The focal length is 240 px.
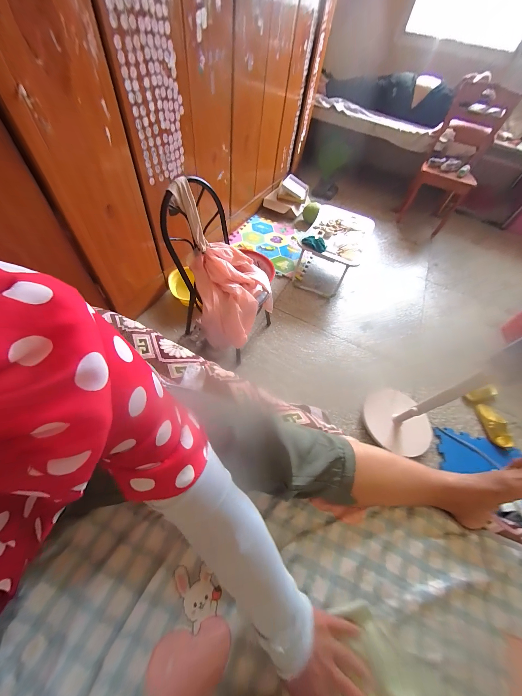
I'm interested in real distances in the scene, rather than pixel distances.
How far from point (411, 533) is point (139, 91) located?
1.38 metres

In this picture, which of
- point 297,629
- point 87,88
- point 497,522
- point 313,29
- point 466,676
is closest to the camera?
point 297,629

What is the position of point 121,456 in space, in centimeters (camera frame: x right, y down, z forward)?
(-10.8, 8.4, 18.4)

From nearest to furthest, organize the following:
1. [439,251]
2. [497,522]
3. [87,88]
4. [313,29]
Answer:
[497,522]
[87,88]
[313,29]
[439,251]

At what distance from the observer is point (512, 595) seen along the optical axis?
41.8 cm

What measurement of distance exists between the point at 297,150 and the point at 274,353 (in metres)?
1.84

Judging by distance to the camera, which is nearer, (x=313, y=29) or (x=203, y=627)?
(x=203, y=627)

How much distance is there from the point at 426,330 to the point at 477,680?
136.5 cm

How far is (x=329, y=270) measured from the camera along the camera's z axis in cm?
172.9

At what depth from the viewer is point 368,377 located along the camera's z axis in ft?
3.75

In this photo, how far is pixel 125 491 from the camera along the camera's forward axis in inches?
8.12

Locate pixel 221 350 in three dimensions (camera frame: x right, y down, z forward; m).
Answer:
(-0.190, 0.010, 1.137)

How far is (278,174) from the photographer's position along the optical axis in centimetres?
200.3

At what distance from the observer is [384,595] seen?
39.6cm

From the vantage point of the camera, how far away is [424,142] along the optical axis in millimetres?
1912

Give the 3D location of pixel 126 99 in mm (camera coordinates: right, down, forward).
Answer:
(-419, -776, 743)

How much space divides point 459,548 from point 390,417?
2.088 ft

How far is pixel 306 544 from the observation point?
0.42m

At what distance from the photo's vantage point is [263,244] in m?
1.65

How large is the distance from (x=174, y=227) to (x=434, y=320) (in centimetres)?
151.6

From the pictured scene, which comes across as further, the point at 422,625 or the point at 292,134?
the point at 292,134

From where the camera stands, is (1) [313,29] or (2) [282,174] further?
(2) [282,174]

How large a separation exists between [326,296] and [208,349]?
81.9 cm
